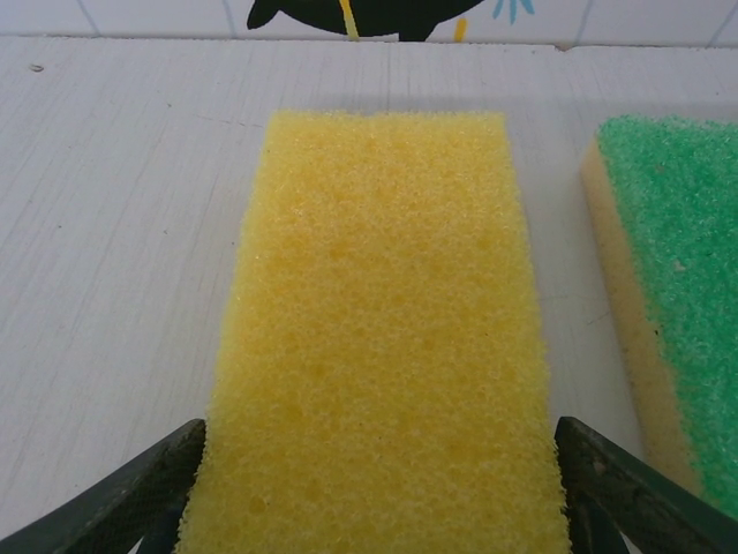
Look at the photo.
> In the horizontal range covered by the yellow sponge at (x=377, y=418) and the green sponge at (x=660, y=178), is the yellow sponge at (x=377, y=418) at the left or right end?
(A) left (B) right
A
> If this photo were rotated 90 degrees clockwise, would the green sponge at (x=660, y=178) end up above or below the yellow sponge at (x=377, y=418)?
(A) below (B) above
A
